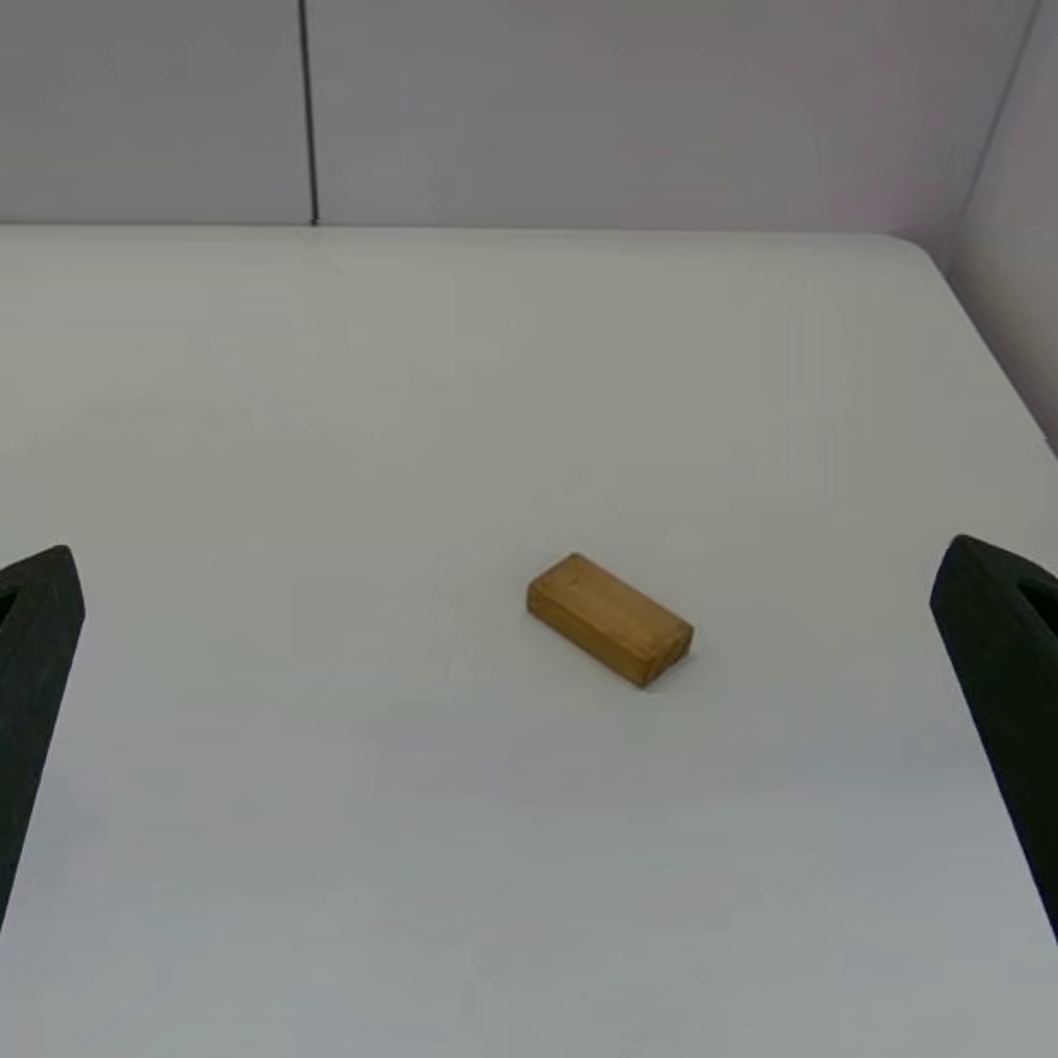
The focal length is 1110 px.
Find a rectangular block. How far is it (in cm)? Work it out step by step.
Position in the image: (616, 623)
Edges: (543, 574), (674, 661)
Size in pixels = √((674 − 543)² + (661 − 574)²) = 157 px
Physical size ≈ 6.0 cm
Depth = focal length × physical size / size in pixels = 1110 × 6.0 / 157 = 42.4 cm
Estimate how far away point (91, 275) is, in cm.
64.3
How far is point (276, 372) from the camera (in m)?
0.555
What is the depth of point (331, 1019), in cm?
29.6
